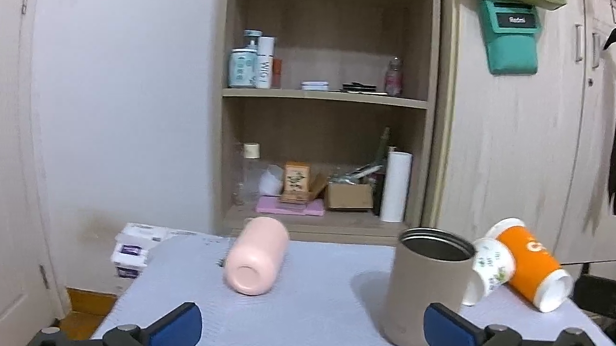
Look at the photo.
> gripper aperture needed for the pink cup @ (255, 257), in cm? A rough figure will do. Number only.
6
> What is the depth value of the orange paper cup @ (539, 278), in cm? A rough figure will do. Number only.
37
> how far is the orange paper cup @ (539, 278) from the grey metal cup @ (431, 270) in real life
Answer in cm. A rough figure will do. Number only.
21
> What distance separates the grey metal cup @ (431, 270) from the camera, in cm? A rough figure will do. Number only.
27
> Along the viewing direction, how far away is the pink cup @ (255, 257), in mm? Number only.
366
